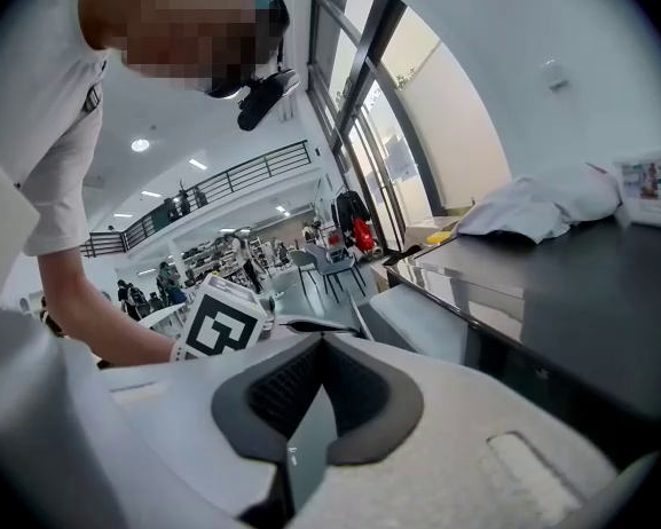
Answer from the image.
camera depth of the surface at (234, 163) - 4.1 m
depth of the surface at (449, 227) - 1.0 m
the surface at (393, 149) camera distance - 1.6 m
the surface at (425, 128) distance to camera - 1.1 m
